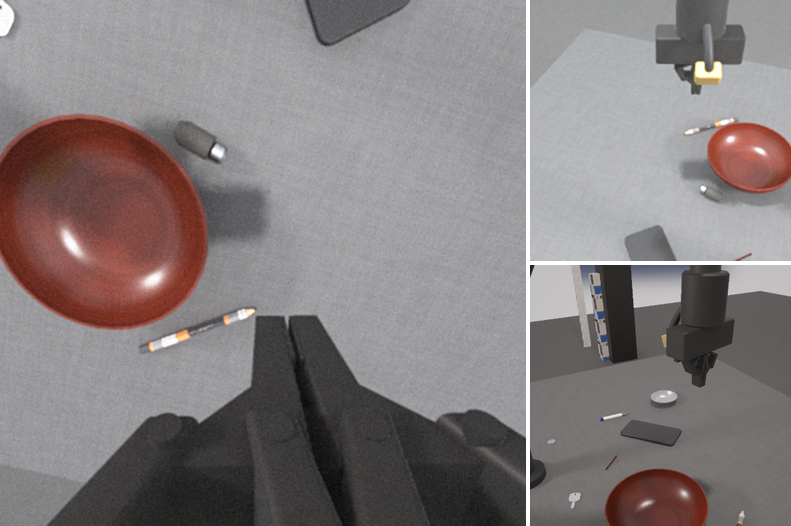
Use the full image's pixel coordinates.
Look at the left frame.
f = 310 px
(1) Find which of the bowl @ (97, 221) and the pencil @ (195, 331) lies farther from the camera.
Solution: the pencil
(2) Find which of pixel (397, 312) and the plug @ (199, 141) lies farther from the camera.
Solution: pixel (397, 312)
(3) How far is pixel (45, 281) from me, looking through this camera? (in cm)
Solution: 27.7 cm
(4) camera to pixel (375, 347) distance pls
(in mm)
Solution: 369 mm
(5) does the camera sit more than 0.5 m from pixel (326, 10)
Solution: no
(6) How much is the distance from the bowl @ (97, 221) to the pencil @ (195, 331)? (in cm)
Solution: 15.5 cm
